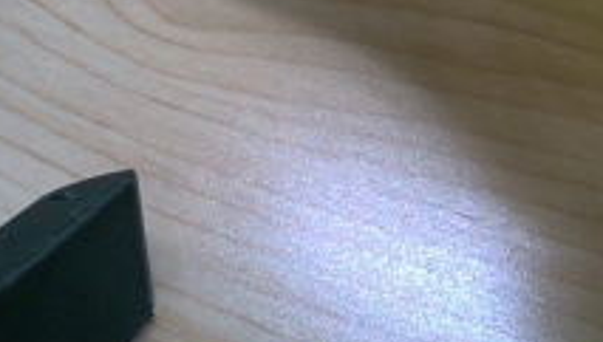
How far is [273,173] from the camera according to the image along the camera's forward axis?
4.31 inches

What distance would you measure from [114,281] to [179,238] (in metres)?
0.028

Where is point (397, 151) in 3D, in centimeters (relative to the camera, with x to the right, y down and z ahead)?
(1.7, -0.4, 10.8)

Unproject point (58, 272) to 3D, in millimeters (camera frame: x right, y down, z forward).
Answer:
(-25, 11, 69)

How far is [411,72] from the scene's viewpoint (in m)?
0.115

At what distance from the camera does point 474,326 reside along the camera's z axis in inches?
3.69

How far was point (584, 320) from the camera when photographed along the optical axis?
0.091 metres

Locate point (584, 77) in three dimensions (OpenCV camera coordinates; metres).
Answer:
(0.053, -0.018, 0.109)

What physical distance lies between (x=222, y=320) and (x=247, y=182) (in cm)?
2.4

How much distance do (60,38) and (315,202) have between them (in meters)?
0.063

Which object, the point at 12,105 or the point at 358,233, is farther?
the point at 12,105

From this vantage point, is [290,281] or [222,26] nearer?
[290,281]

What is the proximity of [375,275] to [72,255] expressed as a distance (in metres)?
0.047

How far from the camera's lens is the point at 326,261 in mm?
101

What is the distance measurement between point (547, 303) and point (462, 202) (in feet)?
0.071

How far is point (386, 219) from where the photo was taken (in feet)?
0.338

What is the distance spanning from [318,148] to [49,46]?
5.8 centimetres

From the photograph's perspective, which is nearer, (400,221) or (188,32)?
(400,221)

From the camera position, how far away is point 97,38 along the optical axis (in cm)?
12.7

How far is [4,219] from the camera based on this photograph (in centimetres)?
11.2

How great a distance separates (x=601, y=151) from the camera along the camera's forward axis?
0.336ft
